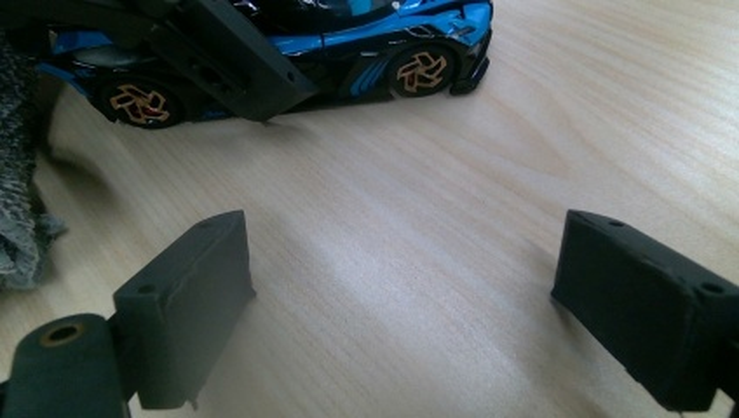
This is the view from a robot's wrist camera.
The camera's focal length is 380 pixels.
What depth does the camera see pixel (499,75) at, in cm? 13.8 centimetres
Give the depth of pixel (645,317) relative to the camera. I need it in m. 0.062 metres
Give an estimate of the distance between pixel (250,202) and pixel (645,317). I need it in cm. 9.9 centimetres
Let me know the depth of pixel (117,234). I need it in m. 0.110 metres
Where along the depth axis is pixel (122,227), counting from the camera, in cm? 11.1 centimetres
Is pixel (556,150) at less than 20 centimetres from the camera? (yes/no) Yes
